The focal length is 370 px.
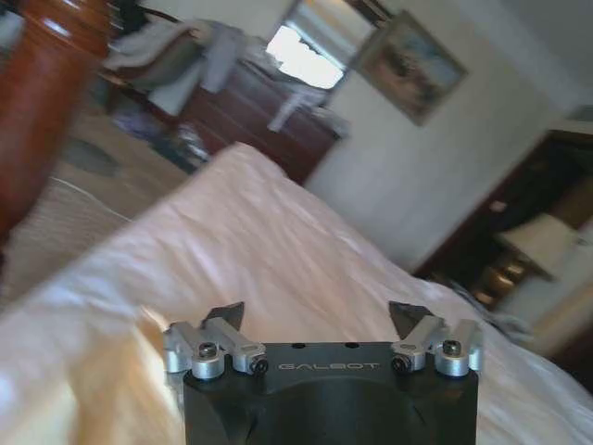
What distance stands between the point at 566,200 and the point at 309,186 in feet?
6.858

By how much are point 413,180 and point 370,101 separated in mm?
876

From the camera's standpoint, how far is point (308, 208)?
1.389 m

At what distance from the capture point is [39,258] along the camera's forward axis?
122.8 centimetres

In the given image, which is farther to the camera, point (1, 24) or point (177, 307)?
point (1, 24)

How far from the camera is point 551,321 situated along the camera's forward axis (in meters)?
2.254

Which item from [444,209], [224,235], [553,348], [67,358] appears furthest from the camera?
[444,209]

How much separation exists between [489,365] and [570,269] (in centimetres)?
165.8

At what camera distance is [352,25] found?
10.073 ft

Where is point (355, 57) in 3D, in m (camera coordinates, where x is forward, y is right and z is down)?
(3.167, 0.489, -1.467)

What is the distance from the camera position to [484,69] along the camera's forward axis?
3.235m

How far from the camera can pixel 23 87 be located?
389 millimetres

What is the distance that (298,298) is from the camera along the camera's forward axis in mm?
694

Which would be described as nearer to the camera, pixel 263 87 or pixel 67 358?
pixel 67 358

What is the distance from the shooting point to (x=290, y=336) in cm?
57.4

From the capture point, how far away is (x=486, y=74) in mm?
3251

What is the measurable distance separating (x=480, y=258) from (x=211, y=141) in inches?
106.59

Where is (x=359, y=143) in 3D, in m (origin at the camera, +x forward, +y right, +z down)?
(3.449, 0.566, -0.787)

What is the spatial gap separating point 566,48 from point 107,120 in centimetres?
357.8

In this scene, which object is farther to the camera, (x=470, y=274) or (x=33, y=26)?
(x=470, y=274)

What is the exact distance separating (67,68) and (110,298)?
0.258m

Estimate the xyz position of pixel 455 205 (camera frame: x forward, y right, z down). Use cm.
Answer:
(368.3, 158.0, -21.4)

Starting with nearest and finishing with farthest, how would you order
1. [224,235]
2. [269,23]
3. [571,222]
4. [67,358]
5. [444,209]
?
1. [67,358]
2. [224,235]
3. [571,222]
4. [269,23]
5. [444,209]
